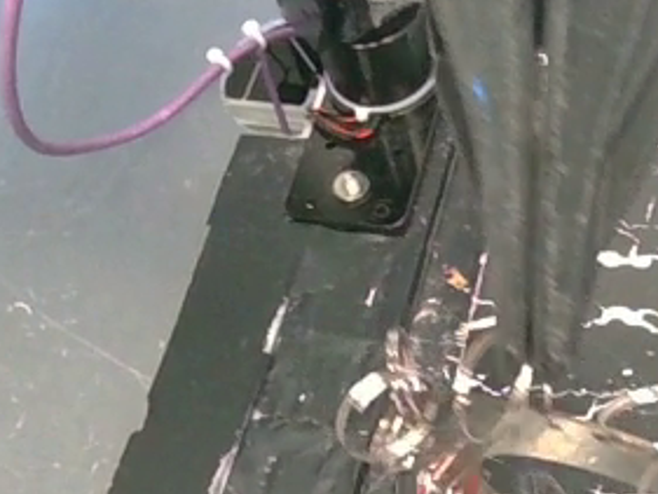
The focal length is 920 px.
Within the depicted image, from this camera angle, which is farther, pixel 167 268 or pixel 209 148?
pixel 209 148

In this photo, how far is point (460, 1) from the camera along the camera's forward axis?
14.6cm

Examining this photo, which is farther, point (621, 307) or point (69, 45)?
point (69, 45)

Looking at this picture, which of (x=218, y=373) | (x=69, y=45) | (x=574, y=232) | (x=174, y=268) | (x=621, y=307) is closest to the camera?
(x=574, y=232)

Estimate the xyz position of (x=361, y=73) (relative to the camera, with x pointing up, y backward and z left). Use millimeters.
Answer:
(88, -494, -19)

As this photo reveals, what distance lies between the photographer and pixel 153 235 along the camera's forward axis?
53.6cm

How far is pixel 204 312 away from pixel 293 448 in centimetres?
9.4

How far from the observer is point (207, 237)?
1.723 ft

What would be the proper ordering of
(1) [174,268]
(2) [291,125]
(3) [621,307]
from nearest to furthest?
(3) [621,307]
(1) [174,268]
(2) [291,125]

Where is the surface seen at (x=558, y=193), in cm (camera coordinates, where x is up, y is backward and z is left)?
(0.9, -14.5, -3.7)

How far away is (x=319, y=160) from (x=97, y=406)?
0.584 feet

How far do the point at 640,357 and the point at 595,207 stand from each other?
30.2 cm

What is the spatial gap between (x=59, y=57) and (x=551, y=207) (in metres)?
0.544

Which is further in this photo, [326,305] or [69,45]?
[69,45]

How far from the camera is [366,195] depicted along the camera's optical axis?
0.509 meters

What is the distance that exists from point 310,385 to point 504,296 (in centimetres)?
31.8

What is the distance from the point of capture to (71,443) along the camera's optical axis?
0.473m

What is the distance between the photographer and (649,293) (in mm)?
441

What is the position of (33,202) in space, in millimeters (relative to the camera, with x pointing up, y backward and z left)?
(23, -572, 168)

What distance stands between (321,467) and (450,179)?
0.581 ft

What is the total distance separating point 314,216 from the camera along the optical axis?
51.2 cm

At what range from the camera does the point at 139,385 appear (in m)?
0.483

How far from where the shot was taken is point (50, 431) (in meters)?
0.480
